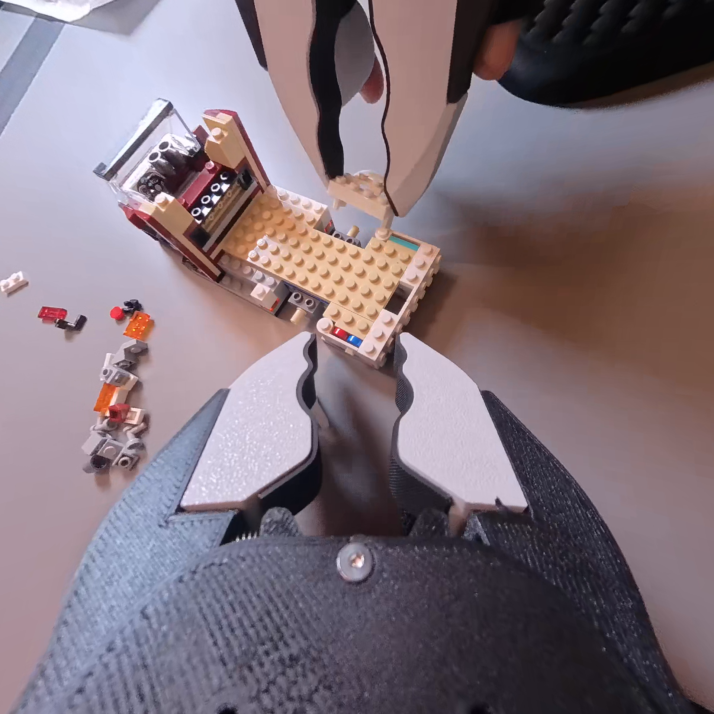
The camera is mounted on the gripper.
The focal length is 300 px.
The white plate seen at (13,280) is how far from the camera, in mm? 201 millimeters
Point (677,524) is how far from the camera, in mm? 117 millimeters
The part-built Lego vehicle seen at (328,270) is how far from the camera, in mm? 151 millimeters
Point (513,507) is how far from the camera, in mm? 62 millimeters
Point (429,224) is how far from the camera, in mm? 173 millimeters
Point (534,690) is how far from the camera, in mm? 38 millimeters
